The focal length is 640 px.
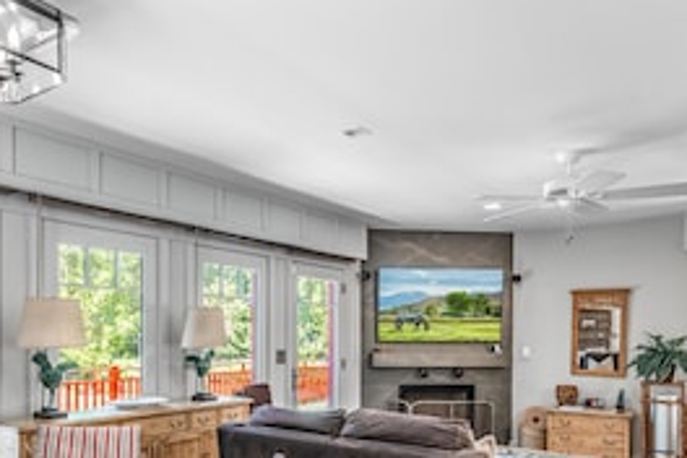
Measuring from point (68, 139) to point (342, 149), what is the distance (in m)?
1.79

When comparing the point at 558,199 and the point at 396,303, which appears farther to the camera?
the point at 396,303

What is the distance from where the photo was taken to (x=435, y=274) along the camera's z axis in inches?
301

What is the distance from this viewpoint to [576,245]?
756 centimetres

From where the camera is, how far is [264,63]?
3107mm

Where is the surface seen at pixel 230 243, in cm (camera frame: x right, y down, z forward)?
(-102, 16, 556)

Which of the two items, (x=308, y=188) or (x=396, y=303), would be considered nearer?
(x=308, y=188)

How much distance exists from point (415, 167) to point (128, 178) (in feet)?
6.90

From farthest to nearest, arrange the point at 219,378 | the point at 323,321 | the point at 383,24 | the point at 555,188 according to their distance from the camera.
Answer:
1. the point at 323,321
2. the point at 219,378
3. the point at 555,188
4. the point at 383,24

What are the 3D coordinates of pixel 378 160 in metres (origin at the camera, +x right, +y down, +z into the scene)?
(0.21, -0.44, 4.79)

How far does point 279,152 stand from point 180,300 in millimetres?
1472

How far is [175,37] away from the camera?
9.26ft

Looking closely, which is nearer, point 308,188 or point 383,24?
point 383,24

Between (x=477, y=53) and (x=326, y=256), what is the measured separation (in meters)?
3.97

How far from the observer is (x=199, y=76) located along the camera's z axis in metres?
3.23

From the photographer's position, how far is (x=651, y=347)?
6.76m

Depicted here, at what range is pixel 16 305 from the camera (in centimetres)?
383

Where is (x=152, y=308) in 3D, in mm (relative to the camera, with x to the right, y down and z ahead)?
(-1505, 638, 4794)

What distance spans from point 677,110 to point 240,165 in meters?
2.75

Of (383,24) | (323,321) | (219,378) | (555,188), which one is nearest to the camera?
(383,24)

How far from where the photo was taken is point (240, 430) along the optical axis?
335cm

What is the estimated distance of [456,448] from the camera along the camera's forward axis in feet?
9.01

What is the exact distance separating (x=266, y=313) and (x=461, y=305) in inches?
105
